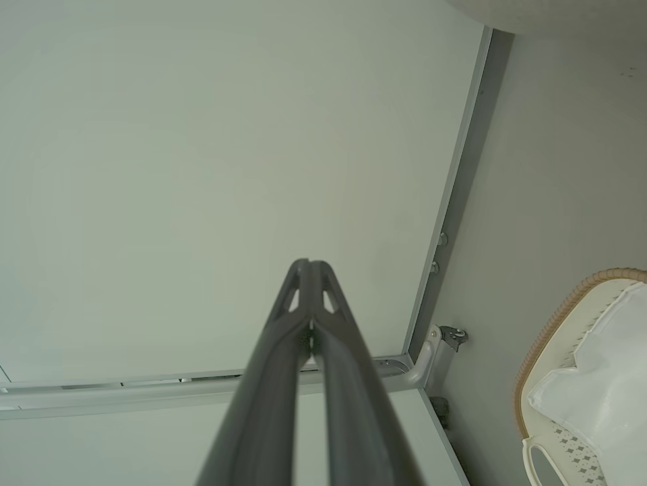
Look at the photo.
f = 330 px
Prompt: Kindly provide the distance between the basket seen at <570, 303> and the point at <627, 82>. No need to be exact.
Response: roughly 0.32 meters

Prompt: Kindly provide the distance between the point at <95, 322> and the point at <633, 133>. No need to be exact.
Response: roughly 1.12 meters

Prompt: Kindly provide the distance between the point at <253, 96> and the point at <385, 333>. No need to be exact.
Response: roughly 0.74 meters

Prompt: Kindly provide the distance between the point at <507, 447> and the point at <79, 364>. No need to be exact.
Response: roughly 1.09 meters

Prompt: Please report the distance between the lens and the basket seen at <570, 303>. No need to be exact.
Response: roughly 0.40 meters

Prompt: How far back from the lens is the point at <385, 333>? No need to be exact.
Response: roughly 1.00 meters

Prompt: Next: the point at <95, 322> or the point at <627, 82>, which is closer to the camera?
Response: the point at <627, 82>

